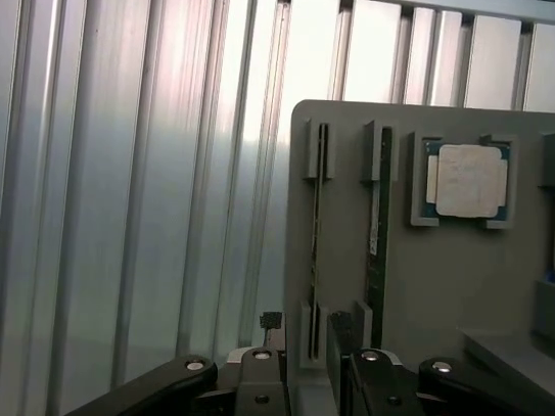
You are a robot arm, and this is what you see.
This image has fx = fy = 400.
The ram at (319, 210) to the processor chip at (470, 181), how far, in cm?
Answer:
9.2
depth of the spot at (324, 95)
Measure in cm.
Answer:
25.8
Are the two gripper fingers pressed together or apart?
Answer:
The gripper fingers are apart, with a gap between them.
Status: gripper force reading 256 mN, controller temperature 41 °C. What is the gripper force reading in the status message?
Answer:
The gripper force reading is 256 mN.
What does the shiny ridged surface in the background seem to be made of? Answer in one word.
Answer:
Metal
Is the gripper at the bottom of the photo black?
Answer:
Yes, the gripper is mostly black.
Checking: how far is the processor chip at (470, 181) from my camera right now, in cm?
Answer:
24.1
